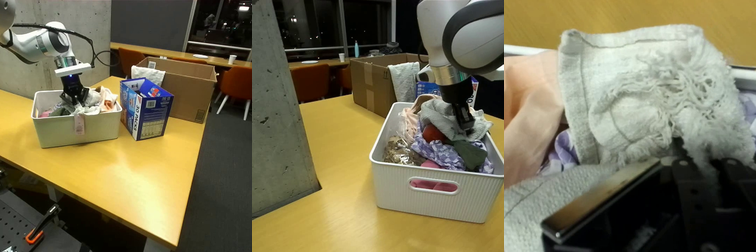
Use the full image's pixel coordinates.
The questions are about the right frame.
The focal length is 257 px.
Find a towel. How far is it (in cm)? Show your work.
Position in the image: (637, 69)
Opposite edges: (565, 108), (739, 99)
Span in pixels = sqrt((739 - 565)**2 + (108 - 99)**2) = 174 px
Actual span ~ 10.6 cm
Depth = focal length * actual span / span in pixels = 257 * 10.6 / 174 = 15.7 cm
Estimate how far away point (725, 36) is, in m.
0.321
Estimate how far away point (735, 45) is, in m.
0.319
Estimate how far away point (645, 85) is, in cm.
15.4
